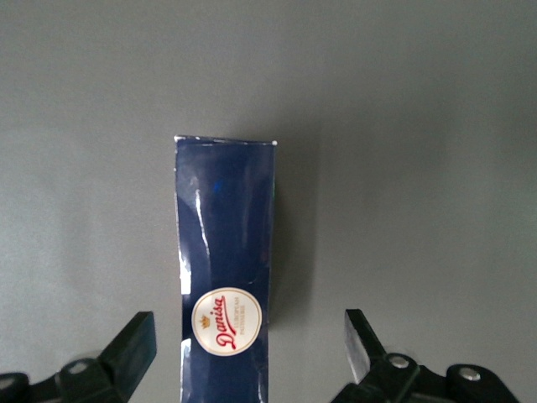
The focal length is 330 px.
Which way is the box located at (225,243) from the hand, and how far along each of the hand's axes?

0.007 meters left, then 0.041 meters up, then 0.023 meters back

